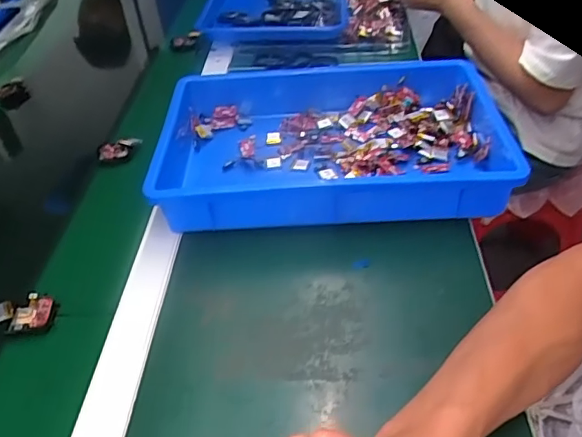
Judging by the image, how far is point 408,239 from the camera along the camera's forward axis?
1.797 feet

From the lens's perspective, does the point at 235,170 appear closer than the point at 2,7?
Yes

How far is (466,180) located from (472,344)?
0.582 feet

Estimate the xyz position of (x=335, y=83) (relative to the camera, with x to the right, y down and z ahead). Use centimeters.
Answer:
(5.8, -17.5, 70.6)

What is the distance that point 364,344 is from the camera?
455mm

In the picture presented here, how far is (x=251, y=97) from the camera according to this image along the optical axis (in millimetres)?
725

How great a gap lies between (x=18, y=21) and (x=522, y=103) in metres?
1.017

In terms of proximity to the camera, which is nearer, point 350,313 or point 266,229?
point 350,313

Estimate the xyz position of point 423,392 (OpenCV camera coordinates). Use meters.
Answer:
(0.090, 0.118, 0.370)

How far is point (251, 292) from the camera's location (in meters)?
0.523

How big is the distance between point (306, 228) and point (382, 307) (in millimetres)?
127

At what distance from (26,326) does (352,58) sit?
601 mm

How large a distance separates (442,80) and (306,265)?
32.5 cm

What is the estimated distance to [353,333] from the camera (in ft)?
1.515

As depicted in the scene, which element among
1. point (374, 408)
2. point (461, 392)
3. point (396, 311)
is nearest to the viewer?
point (461, 392)

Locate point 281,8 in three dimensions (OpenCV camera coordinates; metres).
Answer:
(-0.017, -0.370, 0.962)

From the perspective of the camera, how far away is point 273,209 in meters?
0.542

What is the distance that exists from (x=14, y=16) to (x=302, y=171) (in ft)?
2.771

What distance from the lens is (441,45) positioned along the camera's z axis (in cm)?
108.2

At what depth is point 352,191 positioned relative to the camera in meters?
0.520

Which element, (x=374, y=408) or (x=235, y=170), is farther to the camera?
(x=235, y=170)

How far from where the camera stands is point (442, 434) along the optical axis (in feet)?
1.071

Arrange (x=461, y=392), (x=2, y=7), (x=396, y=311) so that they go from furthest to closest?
(x=2, y=7) > (x=396, y=311) > (x=461, y=392)
